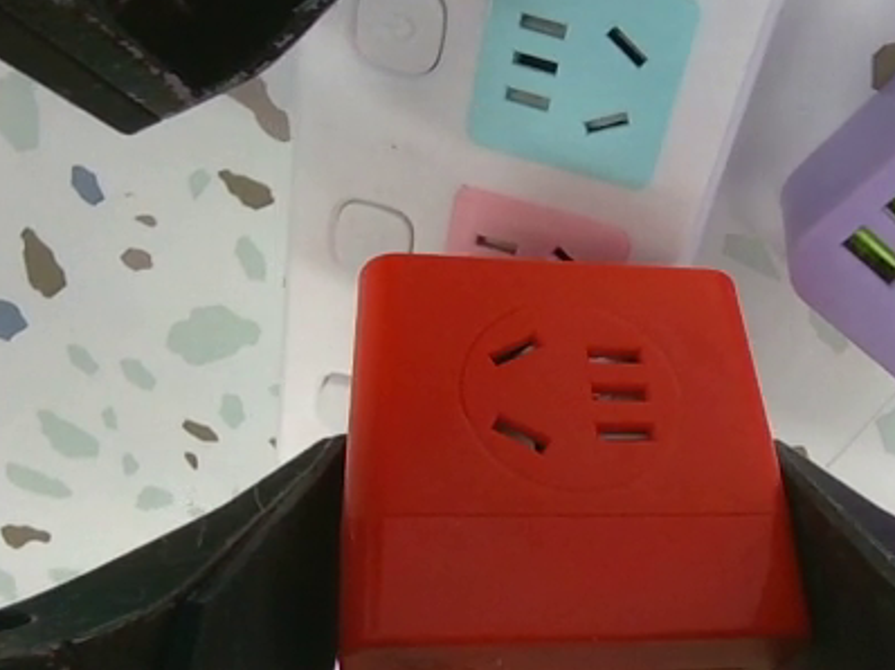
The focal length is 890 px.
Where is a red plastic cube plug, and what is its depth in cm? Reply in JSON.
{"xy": [570, 560], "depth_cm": 11.4}
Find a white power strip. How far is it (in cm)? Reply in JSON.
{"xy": [529, 84], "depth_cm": 14.7}
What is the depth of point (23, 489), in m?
0.275
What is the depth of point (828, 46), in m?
0.167
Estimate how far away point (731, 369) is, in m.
0.135
